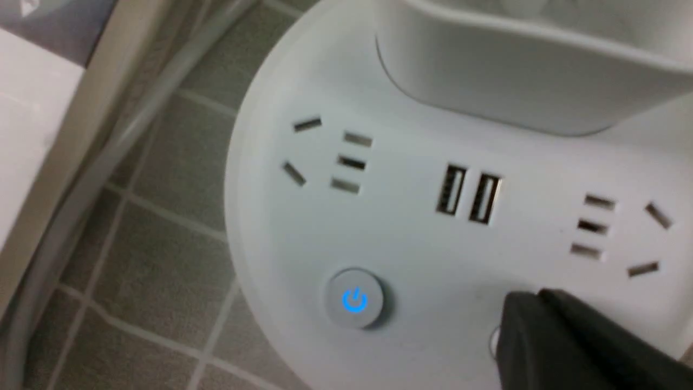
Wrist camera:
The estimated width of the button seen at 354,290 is 1.5 centimetres.
